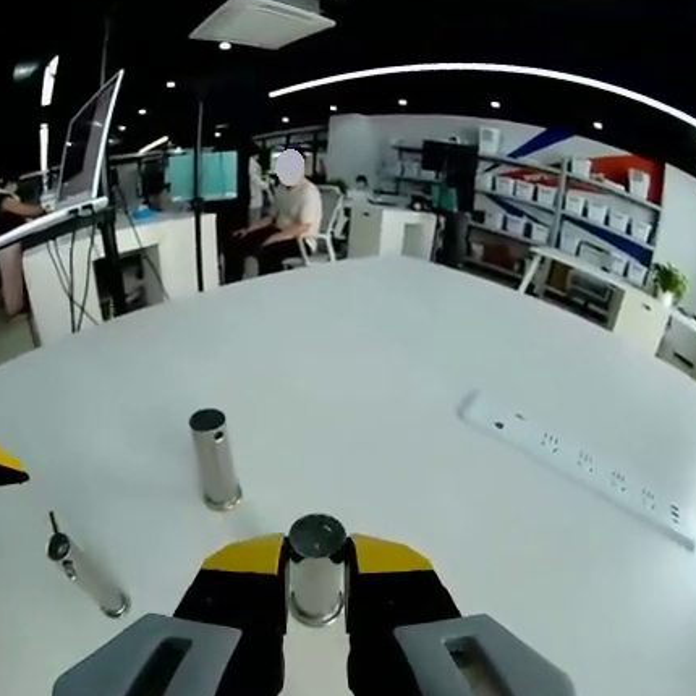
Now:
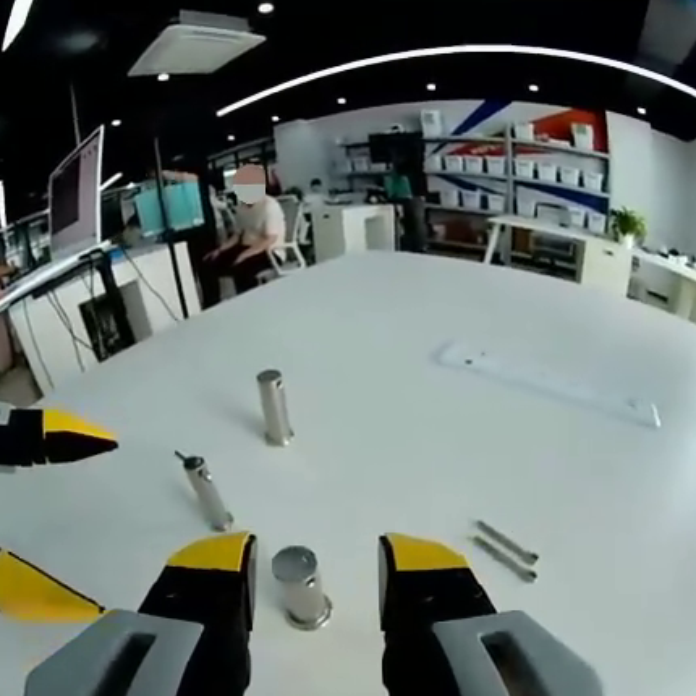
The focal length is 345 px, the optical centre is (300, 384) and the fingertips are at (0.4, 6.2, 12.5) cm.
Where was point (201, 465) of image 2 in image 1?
[66, 555]
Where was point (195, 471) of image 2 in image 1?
[61, 561]
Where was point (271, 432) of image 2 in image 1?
[210, 494]
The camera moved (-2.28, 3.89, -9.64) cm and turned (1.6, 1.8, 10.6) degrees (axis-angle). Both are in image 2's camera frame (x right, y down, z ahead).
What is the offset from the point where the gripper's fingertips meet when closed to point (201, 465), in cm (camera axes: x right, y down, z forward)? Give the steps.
Same point in image 1: (66, 555)
Lens distortion: too large to triangulate
Depth by eye ≈ 19.1 cm
Right of the camera ≈ -5.8 cm
Down from the camera ≈ 4.7 cm
Offset = (right, down, depth) − fingertips = (-5.8, 4.7, 19.1) − (0.4, 6.2, 12.5) = (-6.2, -1.5, 6.6) cm
Between the fingers? no
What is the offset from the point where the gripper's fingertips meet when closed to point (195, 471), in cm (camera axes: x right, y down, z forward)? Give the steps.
Same point in image 1: (61, 561)
Lens distortion: too large to triangulate
Depth by eye ≈ 18.9 cm
Right of the camera ≈ -6.1 cm
Down from the camera ≈ 5.1 cm
Offset = (right, down, depth) − fingertips = (-6.1, 5.1, 18.9) − (0.4, 6.2, 12.5) = (-6.5, -1.1, 6.4) cm
Between the fingers? no
